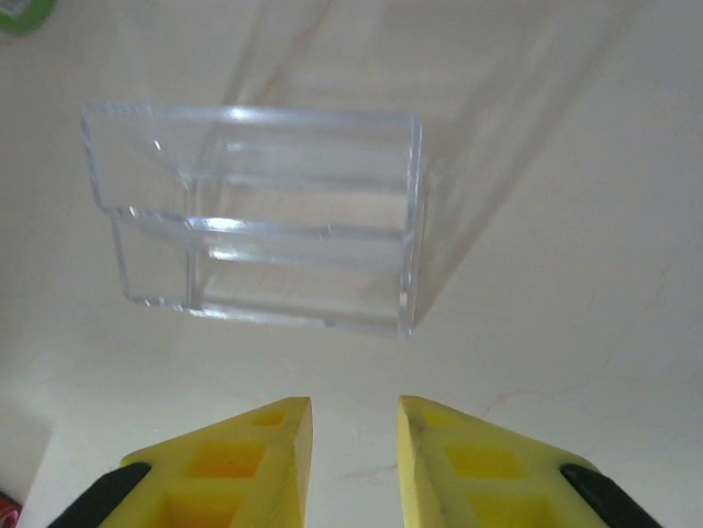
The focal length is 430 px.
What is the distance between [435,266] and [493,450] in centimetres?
11.4

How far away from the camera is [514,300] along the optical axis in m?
0.177

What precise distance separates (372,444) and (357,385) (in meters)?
0.030

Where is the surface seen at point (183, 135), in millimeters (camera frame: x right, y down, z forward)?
(-73, -57, 190)

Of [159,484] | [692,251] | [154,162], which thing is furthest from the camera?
[154,162]

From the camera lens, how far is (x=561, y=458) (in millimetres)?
65

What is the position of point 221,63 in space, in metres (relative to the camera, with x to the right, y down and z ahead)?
(-0.054, -0.085, 0.182)

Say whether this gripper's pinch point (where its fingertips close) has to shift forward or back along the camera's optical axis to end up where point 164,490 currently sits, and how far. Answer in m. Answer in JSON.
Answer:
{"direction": "back", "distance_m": 0.036}

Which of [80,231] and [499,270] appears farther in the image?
[80,231]

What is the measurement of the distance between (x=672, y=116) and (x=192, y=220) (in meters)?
0.196

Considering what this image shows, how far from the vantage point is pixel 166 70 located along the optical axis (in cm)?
18.7

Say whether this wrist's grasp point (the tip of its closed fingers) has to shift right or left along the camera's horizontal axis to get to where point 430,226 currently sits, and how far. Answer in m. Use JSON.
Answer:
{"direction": "right", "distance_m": 0.032}

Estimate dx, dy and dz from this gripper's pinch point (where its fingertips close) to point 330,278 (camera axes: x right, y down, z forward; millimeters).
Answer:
(-10, -27, 95)

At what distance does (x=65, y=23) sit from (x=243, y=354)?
0.170m

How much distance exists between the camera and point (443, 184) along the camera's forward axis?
174 mm

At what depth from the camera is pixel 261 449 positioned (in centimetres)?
6.9

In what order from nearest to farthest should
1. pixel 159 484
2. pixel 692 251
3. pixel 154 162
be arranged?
pixel 159 484 < pixel 692 251 < pixel 154 162

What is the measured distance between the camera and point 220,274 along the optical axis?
198 mm

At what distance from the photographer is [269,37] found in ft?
0.580

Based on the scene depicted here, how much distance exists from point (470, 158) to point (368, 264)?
0.195 feet

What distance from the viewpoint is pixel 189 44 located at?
7.21 inches

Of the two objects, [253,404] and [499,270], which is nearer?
[499,270]

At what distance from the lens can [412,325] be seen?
186mm

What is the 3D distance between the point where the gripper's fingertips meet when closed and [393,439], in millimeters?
114

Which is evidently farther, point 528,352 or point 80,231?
point 80,231

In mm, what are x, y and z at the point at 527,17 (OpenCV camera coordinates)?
(66, -92, 159)

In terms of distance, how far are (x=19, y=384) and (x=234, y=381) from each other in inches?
4.97
